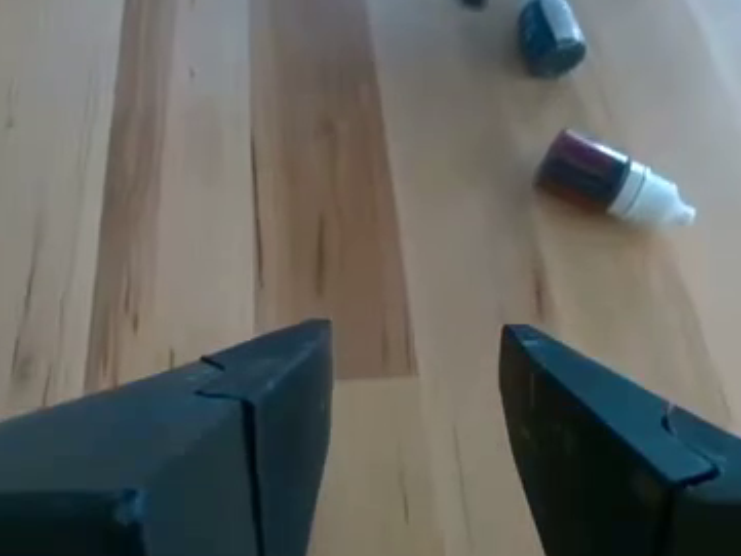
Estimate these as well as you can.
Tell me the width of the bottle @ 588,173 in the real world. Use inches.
0.7 inches
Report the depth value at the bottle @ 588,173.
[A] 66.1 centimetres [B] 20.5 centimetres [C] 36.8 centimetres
B
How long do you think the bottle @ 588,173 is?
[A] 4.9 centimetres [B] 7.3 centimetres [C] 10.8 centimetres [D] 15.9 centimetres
A
